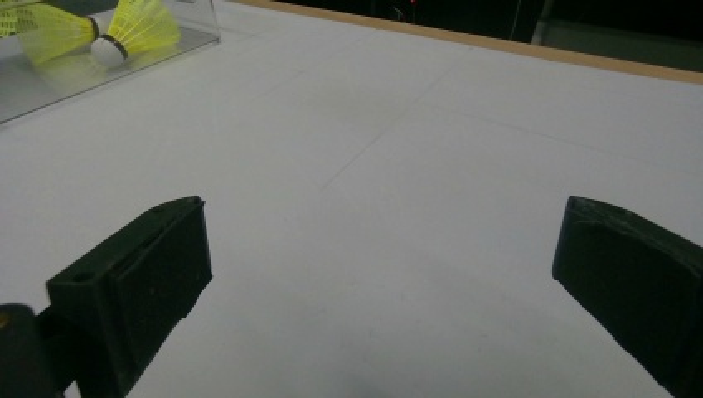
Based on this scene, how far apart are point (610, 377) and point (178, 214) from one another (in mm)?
161

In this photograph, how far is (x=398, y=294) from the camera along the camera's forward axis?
163 millimetres

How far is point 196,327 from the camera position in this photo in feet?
0.498

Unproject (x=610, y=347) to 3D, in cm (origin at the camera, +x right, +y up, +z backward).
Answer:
(10.5, -6.0, -14.4)

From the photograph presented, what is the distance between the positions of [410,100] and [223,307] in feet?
0.722

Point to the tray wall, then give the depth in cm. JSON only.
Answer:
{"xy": [103, 73], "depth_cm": 34.5}

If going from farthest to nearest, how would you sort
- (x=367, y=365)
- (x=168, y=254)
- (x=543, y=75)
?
(x=543, y=75), (x=367, y=365), (x=168, y=254)

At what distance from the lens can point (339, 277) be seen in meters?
0.170

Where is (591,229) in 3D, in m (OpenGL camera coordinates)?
(0.053, -0.007, -0.079)

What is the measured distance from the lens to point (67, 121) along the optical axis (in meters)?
0.284

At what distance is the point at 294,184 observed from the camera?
0.221 m

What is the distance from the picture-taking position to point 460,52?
0.377 m

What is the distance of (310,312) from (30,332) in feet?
0.372

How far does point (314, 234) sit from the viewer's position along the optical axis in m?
0.190

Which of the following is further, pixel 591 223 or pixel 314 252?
pixel 314 252

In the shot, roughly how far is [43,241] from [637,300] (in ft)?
0.819

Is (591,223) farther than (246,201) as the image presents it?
No

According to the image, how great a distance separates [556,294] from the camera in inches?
6.36
